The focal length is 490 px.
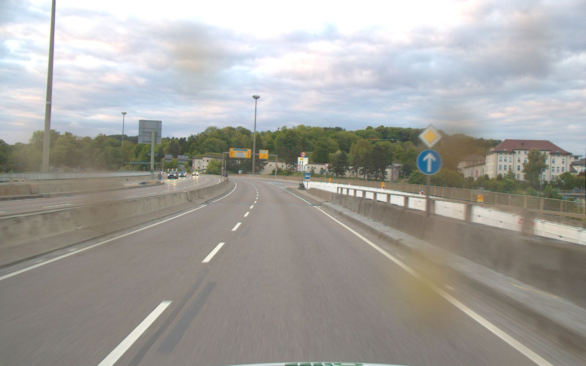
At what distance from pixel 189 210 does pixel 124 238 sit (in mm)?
12195

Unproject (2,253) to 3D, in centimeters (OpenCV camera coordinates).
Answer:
(-553, 131, 924)

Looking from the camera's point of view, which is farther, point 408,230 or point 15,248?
point 408,230

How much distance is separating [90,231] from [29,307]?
7.57m

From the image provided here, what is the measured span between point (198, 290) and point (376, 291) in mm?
2526

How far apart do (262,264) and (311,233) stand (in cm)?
579

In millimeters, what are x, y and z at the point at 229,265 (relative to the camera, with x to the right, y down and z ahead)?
(-1246, 1491, 8977)

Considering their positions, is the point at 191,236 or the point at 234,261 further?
the point at 191,236

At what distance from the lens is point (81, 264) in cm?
884

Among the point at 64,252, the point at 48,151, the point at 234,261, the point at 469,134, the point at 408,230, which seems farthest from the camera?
the point at 48,151

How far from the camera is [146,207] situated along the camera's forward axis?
66.0 ft

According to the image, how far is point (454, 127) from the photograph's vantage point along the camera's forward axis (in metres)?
11.7

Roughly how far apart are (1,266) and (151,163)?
2342 inches

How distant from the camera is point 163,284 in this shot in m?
7.39

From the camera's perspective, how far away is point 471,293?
6904 millimetres

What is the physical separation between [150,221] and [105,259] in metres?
8.44

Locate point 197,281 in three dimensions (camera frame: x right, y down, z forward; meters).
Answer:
(-1.54, 1.49, 7.58)

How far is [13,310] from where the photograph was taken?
583 cm

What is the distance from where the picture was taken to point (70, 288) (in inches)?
275

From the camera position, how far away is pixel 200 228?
15.7m

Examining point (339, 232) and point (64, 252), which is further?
point (339, 232)

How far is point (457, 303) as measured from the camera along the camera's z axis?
6396 millimetres

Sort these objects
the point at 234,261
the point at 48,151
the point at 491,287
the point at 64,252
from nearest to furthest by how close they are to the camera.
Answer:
the point at 491,287 < the point at 234,261 < the point at 64,252 < the point at 48,151
